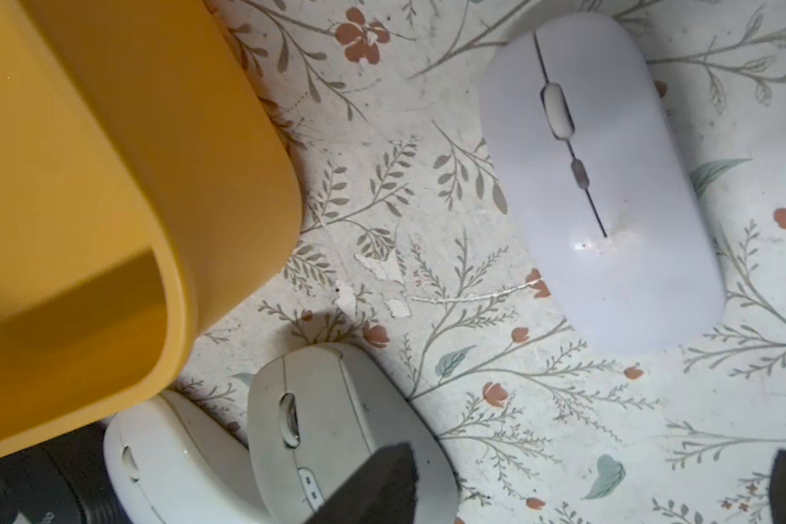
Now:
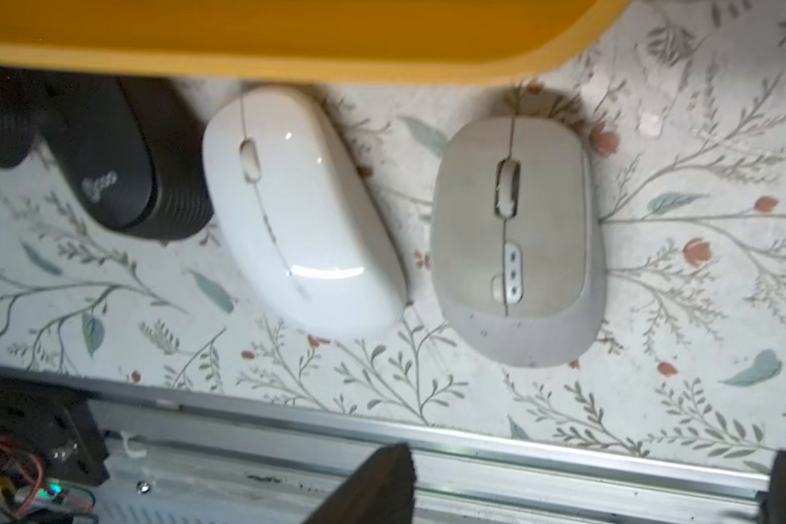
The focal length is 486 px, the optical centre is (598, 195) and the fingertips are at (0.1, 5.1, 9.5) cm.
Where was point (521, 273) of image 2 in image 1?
[319, 491]
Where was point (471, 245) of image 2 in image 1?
[280, 480]
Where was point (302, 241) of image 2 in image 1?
[189, 516]
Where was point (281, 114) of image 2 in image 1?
[142, 416]
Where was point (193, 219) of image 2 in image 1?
[127, 518]
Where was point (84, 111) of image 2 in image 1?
[20, 470]
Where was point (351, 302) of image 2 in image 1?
out of view
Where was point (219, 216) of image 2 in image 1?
[130, 515]
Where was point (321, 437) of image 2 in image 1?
out of view
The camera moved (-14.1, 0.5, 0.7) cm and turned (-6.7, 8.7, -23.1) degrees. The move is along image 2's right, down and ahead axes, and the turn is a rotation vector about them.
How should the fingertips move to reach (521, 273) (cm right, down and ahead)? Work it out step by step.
Same point in image 1: (319, 491)
Lens distortion: small
With the camera's turn undone = (319, 491) rotated by (6.7, -8.7, 23.1) degrees = (136, 296)
Shift in x = 136 - 521 = -385 px
Pixels from centre = 136 - 598 = -462 px
Depth = (focal length * move right - pixels from centre * move ahead) / shift = (486 * (-14.1) - (-462) * 0.7) / (-385) = (-6852.6 - (-323.4)) / (-385) = -6529.2 / (-385) = 17.0 cm
Right of the camera ~ -2.7 cm
Down from the camera ~ 2.5 cm
Offset = (right, down, depth) - fingertips = (-2.7, 2.5, 17.0) - (0.1, 5.1, 9.5) = (-2.8, -2.6, 7.5) cm
Between the fingers? no
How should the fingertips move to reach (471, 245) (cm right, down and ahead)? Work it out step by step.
Same point in image 1: (280, 480)
Lens distortion: small
With the camera's turn undone = (280, 480) rotated by (6.7, -8.7, 23.1) degrees = (95, 271)
Shift in x = 95 - 471 = -376 px
Pixels from centre = 95 - 598 = -503 px
Depth = (focal length * move right - pixels from centre * move ahead) / shift = (486 * (-14.1) - (-503) * 0.7) / (-376) = (-6852.6 - (-352.1)) / (-376) = -6500.5 / (-376) = 17.3 cm
Right of the camera = (x - centre x) * depth / focal length = (471 - 598) * 17.3 / 486 = -4.5 cm
Down from the camera = (y - centre y) * depth / focal length = (245 - 195) * 17.3 / 486 = 1.8 cm
Offset = (right, down, depth) - fingertips = (-4.5, 1.8, 17.3) - (0.1, 5.1, 9.5) = (-4.6, -3.3, 7.8) cm
Between the fingers? no
